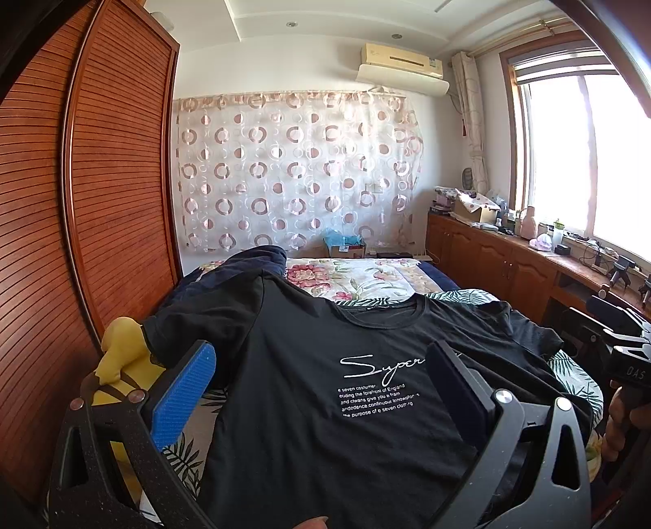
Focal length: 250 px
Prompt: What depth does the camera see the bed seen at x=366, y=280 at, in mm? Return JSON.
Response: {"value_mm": 1338}

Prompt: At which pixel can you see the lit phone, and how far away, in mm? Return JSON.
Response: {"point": null, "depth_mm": null}

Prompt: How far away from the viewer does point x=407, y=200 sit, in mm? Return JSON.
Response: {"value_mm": 2183}

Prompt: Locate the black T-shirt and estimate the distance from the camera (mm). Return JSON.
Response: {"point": [325, 386], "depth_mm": 298}

